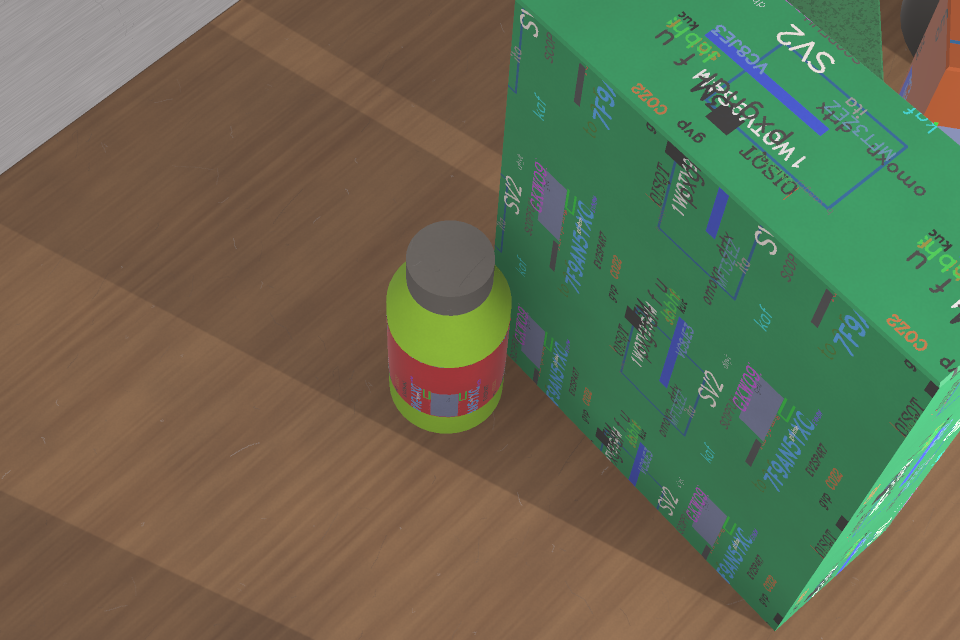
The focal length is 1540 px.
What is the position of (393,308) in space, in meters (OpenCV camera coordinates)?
(-0.030, -0.004, 0.535)

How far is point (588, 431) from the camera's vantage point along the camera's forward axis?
58.4cm

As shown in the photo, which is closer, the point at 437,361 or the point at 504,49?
the point at 437,361

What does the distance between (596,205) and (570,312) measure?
0.071m

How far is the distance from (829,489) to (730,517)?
7.4 cm

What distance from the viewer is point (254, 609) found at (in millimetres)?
552

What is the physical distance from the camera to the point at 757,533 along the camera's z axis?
0.516 m

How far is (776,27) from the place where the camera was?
431mm

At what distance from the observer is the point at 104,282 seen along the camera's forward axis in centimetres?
61.4

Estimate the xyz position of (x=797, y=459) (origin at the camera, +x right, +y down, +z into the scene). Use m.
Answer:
(0.095, 0.042, 0.461)

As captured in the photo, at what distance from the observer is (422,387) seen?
1.827 feet

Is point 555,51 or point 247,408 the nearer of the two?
point 555,51

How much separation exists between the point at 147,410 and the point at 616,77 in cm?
25.6

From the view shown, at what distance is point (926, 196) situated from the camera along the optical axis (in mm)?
405

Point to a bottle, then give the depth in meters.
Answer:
(447,329), 0.524 meters

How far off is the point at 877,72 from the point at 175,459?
323mm

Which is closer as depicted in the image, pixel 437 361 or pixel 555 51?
pixel 555 51

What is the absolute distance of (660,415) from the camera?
0.522 metres
